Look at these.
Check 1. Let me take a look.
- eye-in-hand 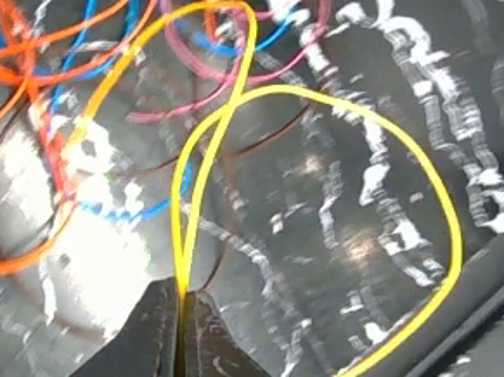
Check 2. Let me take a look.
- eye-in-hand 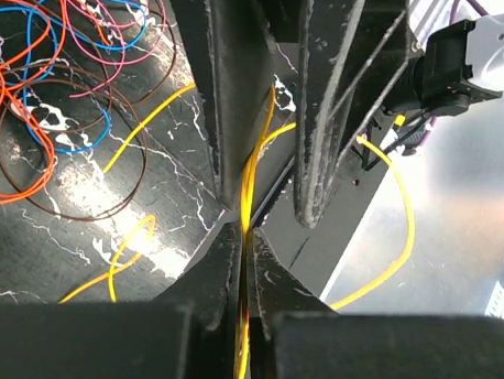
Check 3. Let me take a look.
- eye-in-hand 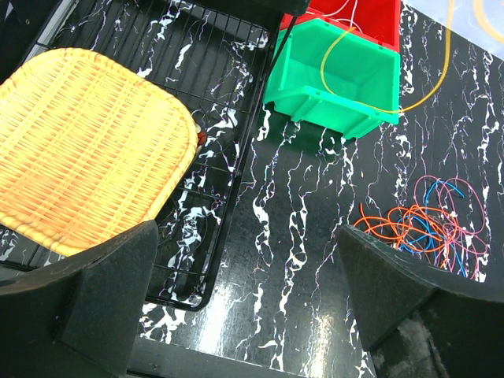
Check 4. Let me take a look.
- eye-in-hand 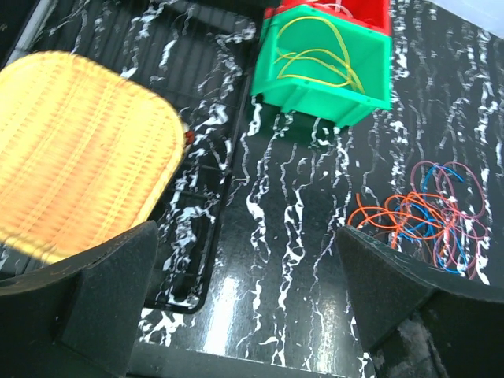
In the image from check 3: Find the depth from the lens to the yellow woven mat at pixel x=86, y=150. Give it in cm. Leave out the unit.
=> 32.4
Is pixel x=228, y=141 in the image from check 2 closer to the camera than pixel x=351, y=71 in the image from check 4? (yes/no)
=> Yes.
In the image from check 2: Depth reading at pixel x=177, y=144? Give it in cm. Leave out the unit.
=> 39.9
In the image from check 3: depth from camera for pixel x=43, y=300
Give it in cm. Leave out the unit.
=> 7.1
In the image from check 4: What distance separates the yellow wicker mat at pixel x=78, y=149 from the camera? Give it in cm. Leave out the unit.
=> 32.1
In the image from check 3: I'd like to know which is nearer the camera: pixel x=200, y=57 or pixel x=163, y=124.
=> pixel x=163, y=124
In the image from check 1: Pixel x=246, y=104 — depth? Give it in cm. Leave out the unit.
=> 33.0
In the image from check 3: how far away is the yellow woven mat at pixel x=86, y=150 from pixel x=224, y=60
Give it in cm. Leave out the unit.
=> 23.5
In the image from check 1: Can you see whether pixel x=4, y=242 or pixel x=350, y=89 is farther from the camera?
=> pixel x=350, y=89
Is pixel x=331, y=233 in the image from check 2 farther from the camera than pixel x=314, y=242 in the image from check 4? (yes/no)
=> Yes.
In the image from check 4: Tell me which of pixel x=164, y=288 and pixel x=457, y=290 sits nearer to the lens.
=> pixel x=457, y=290
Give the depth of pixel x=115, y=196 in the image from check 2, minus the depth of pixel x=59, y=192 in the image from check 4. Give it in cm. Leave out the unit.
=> 6.5
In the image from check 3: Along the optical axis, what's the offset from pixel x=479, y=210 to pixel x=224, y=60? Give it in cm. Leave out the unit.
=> -8.6
